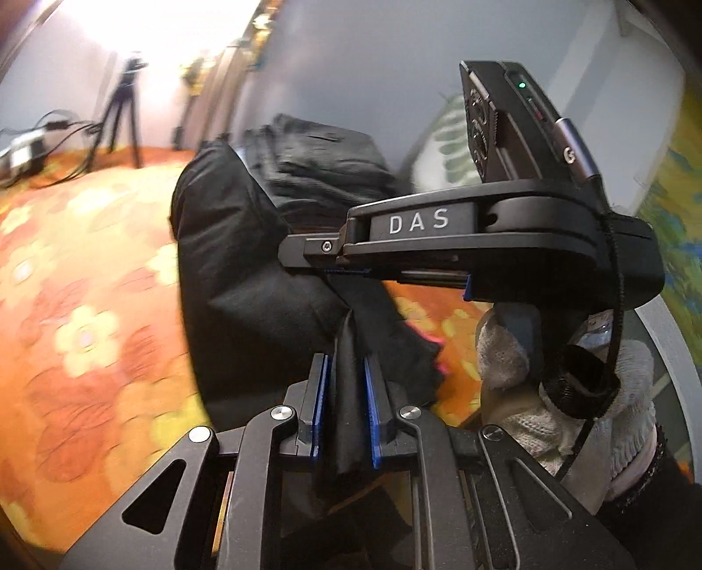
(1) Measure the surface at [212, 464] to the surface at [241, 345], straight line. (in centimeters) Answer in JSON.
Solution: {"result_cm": 9.6}
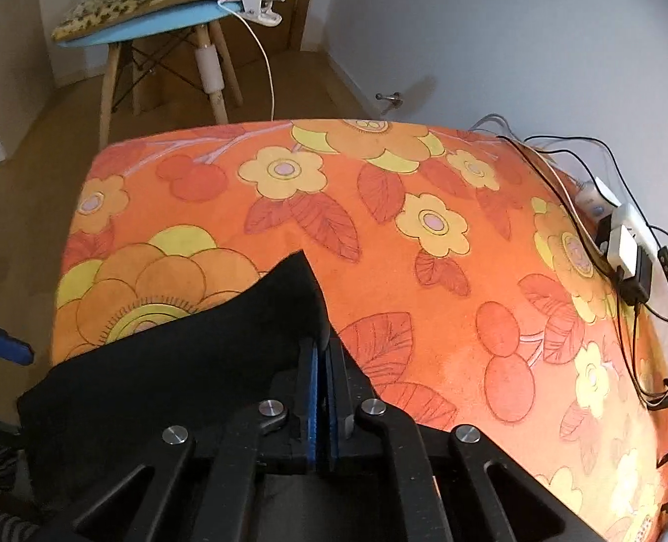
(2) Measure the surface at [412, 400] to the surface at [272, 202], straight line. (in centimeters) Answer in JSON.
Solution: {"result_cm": 16.8}
